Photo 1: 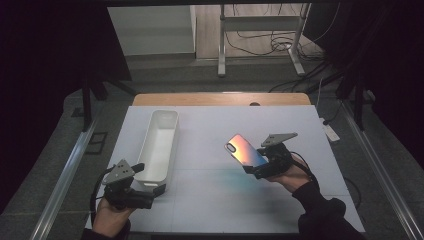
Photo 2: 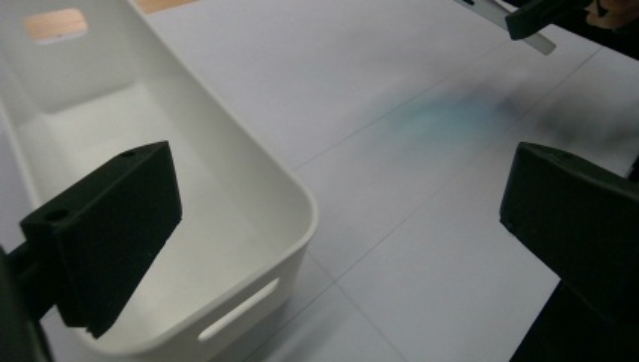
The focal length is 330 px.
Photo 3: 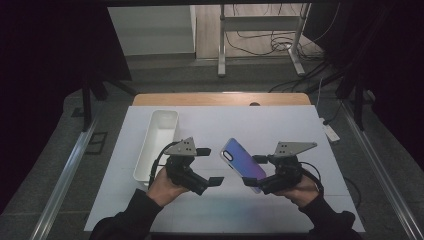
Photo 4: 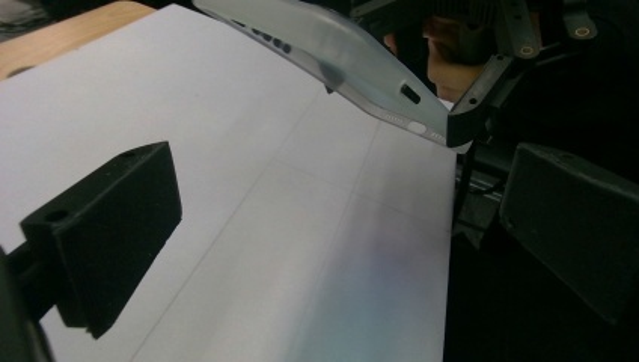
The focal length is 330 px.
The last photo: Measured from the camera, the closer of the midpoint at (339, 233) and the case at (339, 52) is the case.
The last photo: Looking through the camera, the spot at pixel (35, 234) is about 5.3 centimeters away.
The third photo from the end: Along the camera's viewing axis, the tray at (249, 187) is 20.6 centimeters out.
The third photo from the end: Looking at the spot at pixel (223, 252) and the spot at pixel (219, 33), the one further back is the spot at pixel (219, 33).
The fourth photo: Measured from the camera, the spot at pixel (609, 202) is 6.1 centimeters away.
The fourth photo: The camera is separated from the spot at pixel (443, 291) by 28.4 centimeters.
